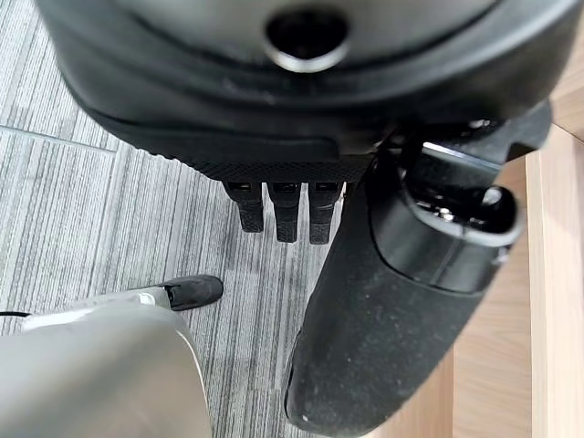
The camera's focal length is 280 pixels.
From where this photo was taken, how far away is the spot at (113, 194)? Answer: About 21.7 inches from the camera.
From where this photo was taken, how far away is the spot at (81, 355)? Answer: About 5.7 inches from the camera.
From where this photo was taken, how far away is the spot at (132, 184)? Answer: About 22.3 inches from the camera.
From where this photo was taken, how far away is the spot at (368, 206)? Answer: About 2.5 inches from the camera.
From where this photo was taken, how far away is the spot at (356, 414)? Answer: About 3.5 inches from the camera.
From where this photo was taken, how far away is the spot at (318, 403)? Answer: About 3.7 inches from the camera.
